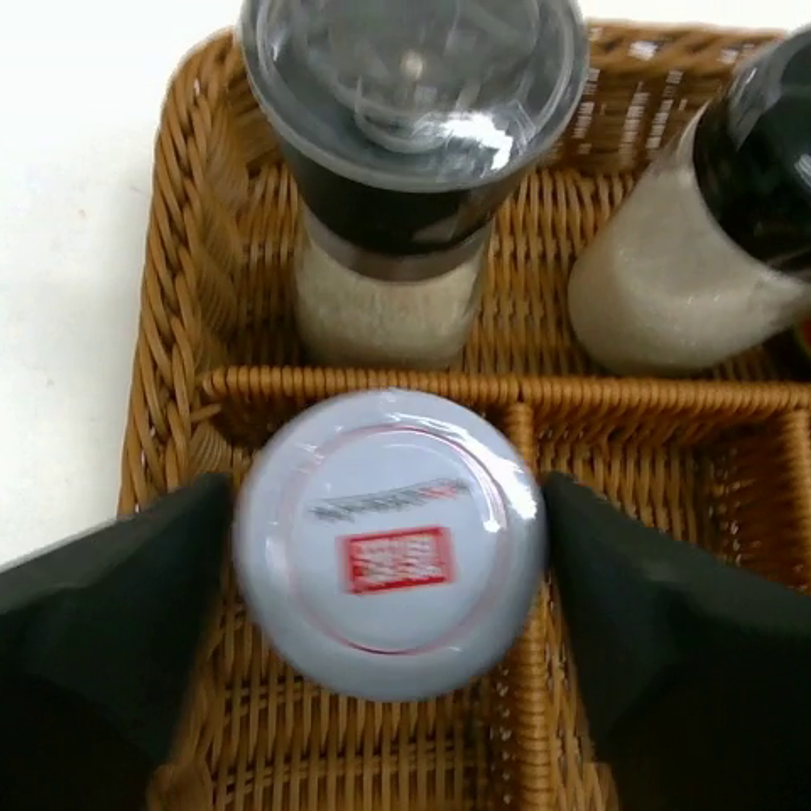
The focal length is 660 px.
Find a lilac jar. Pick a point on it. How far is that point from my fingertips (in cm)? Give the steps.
Where the fingertips would meet: pixel (382, 488), depth ≈ 14.9 cm
Lilac jar: pixel (386, 565), depth ≈ 12.8 cm
Ahead = object depth - fingertip depth = 12.8 - 14.9 = -2.1 cm
Right of the fingertips ≈ 0.1 cm
Down from the fingertips ≈ 1.3 cm
Straight-line distance = sqrt(ahead^2 + right^2 + down^2) = sqrt((-2.1)^2 + 0.1^2 + 1.3^2) = 2.5 cm
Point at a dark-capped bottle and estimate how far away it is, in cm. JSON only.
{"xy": [737, 235], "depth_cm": 15.9}
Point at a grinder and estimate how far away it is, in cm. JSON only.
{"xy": [399, 186], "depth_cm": 11.3}
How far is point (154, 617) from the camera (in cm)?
10.7
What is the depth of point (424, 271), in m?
0.157
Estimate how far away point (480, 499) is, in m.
0.133
